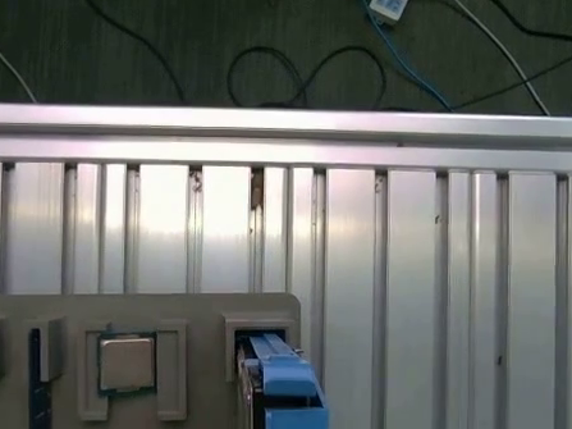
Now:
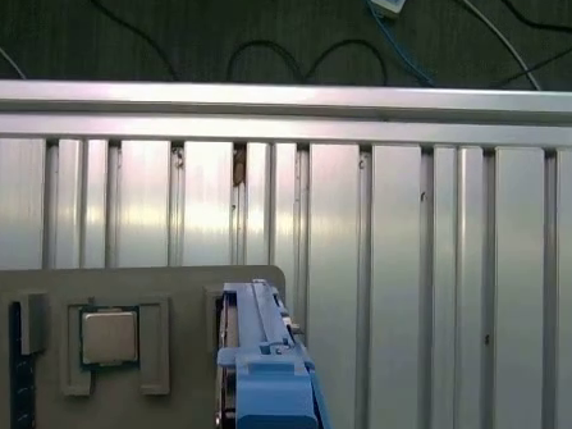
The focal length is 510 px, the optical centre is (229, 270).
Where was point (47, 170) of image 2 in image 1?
[66, 193]
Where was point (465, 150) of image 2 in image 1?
[478, 175]
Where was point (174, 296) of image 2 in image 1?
[192, 323]
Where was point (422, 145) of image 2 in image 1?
[437, 170]
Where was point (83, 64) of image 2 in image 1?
[83, 70]
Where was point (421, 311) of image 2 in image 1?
[436, 333]
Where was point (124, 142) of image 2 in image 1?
[143, 166]
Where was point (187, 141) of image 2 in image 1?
[205, 165]
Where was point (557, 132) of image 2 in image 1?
[568, 157]
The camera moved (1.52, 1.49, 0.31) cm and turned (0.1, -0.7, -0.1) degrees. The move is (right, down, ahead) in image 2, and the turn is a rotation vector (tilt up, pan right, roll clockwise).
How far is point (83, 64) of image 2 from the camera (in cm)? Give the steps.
In image 1: (83, 70)
Lens distortion: small
Corrected for the turn = (83, 70) rotated by (-0.1, 0.7, 0.1) degrees = (90, 71)
Disparity in x = 90 − 83 = 7 px, too small to triangulate
Depth ≈ 117.8 cm
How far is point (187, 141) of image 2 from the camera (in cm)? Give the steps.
In image 1: (205, 165)
Lens distortion: small
Corrected for the turn = (205, 165) rotated by (-0.1, 0.7, 0.1) degrees = (211, 166)
Disparity in y = 166 − 141 = 25 px
Pixels from centre = 166 − 270 = -104 px
Depth = (focal length × move down − pixels from centre × move ahead) / disparity = (510 × 1.49 − (-104) × 0.31) / 25 = (759.9 − (-32.24)) / 25 = 792.14 / 25 = 31.7 cm
